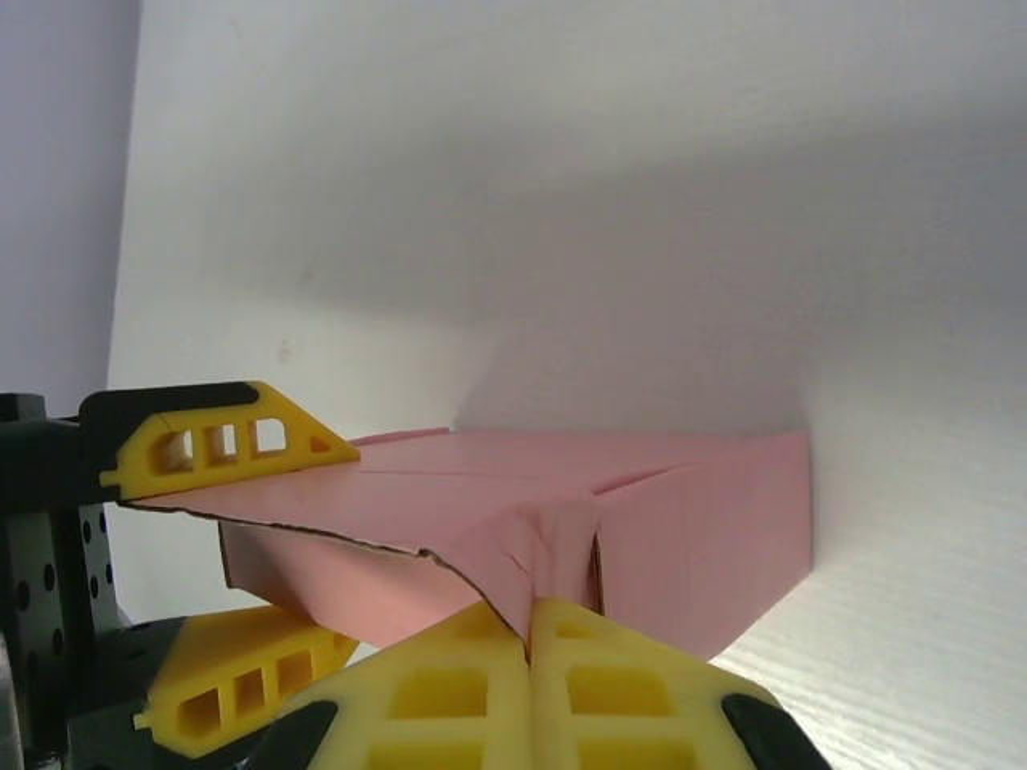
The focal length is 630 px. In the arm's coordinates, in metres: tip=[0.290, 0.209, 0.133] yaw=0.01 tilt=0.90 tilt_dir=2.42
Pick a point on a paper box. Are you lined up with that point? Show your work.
Paper box: at (690, 514)
Where the gripper would land if lowered straight down: (648, 583)
Offset right in the image ≈ 0.002 m
Offset up in the image ≈ 0.012 m
Image right, in the arm's axes = (cos(yaw), sin(yaw)) = (cos(0.01), sin(0.01)) = (1.000, 0.010)
Image up, in the arm's axes = (-sin(yaw), cos(yaw)) = (-0.010, 1.000)
Move = offset right × image right + offset up × image up = 0.002 × (1.000, 0.010) + 0.012 × (-0.010, 1.000) = (0.002, 0.012) m
Goal = tip + move = (0.290, 0.209) + (0.002, 0.012) = (0.292, 0.221) m
Length of the move = √(0.002² + 0.012²) = 0.012 m
Lined up (within 0.02 m)? 0.012 < 0.02, so yes
